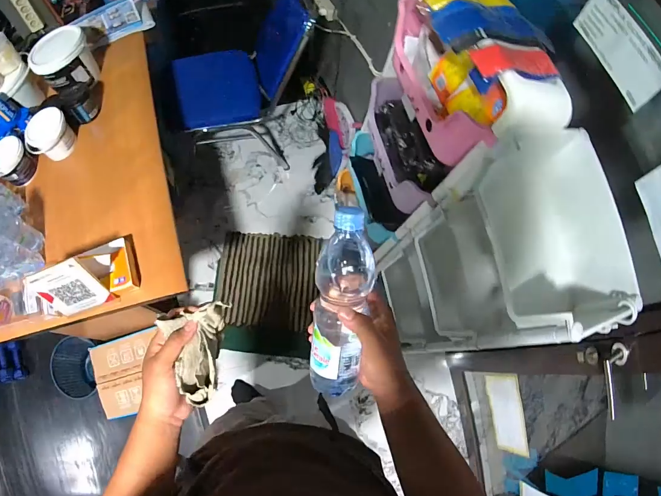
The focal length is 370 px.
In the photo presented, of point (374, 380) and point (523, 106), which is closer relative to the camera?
point (374, 380)

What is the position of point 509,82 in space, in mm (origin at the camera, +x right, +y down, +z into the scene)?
(301, -266, 505)

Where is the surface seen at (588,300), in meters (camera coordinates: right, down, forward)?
(0.602, 0.094, 0.690)

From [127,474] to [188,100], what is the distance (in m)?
1.334

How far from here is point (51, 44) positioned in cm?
76.2

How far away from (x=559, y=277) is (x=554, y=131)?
0.938ft

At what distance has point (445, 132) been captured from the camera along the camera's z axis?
26.17 inches

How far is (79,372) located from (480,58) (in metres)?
1.717

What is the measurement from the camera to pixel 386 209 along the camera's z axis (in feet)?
3.726

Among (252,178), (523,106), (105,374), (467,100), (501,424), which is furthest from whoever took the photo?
(252,178)

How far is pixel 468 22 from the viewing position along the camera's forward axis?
0.509 meters

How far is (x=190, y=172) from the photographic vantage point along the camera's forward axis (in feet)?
5.559

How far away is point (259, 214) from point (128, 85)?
2.686 ft

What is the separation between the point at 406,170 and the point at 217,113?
775 millimetres

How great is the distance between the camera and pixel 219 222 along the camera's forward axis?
1.602 metres

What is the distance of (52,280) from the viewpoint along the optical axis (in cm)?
60.1

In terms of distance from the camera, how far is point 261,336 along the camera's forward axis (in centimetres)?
147.5

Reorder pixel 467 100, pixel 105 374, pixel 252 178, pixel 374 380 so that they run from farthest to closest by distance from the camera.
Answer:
pixel 252 178 > pixel 105 374 > pixel 467 100 > pixel 374 380

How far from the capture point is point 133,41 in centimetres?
103.3

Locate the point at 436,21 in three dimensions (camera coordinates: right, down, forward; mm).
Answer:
(204, -388, 537)

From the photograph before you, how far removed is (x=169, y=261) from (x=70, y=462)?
132.0 cm

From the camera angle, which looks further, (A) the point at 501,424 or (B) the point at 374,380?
(A) the point at 501,424
